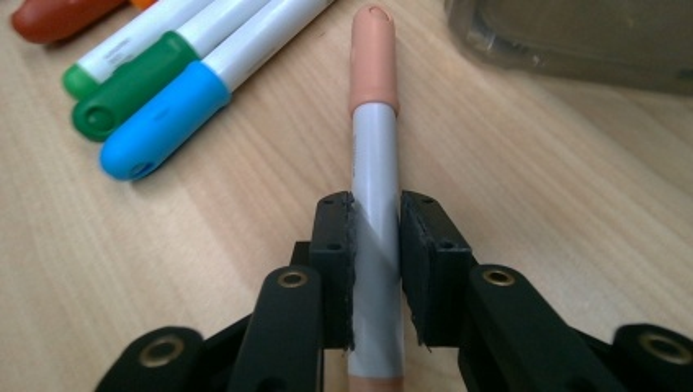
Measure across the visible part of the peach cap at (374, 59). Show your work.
Actual span ~ 1.6 cm
Edge pixels: (352, 59), (394, 59)
Span in the image = 394 - 352 = 42 px
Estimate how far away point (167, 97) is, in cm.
11.7
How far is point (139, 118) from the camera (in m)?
0.11
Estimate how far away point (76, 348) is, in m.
0.10
